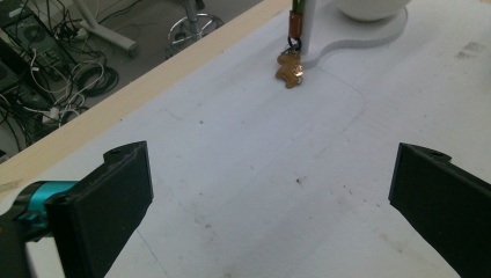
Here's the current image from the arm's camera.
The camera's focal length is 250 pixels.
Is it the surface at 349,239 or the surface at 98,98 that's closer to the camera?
The surface at 349,239.
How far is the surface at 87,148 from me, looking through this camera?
13.7 inches.
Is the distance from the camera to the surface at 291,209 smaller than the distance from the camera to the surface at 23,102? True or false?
True.
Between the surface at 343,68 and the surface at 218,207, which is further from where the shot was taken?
The surface at 343,68.
